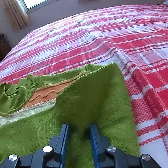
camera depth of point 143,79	139 mm
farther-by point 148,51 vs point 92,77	64 mm
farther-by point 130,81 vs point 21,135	28 mm
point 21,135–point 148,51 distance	270 mm
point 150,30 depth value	286 mm
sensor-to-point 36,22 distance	1667 mm
